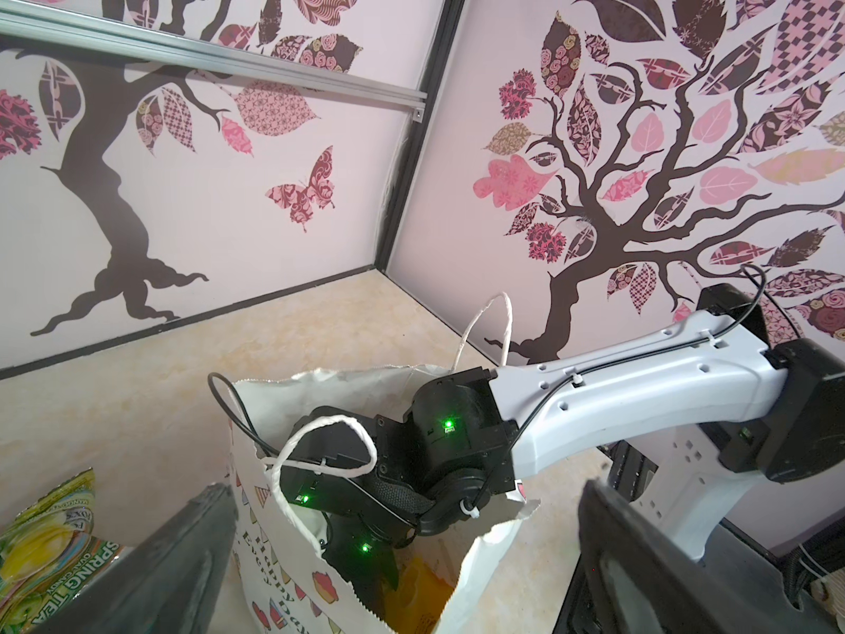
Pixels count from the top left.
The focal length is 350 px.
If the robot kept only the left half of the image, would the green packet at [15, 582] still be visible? yes
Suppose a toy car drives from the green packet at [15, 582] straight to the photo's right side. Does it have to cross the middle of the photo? yes
